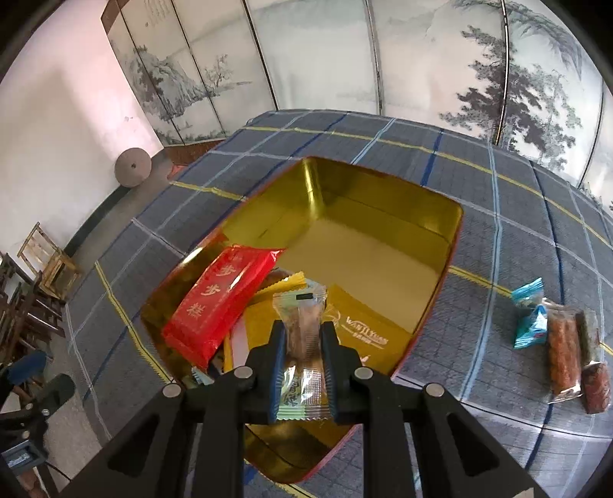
Operator: Say whether point x=428, y=179 is located less than 0.33 metres from the camera that shot this.
Robot: Yes.
Operator: Tell me if the tin at pixel x=383, y=215 is beyond 0.6 metres from the camera.
Robot: No.
Operator: Can you tell how far the red packet at pixel x=218, y=307 is from the camera? Measure in meters.
Robot: Approx. 0.148 metres.
Operator: How far does the camera sit from the snack bar at pixel x=302, y=330? Measure in meters.
Robot: Approx. 0.105 metres.
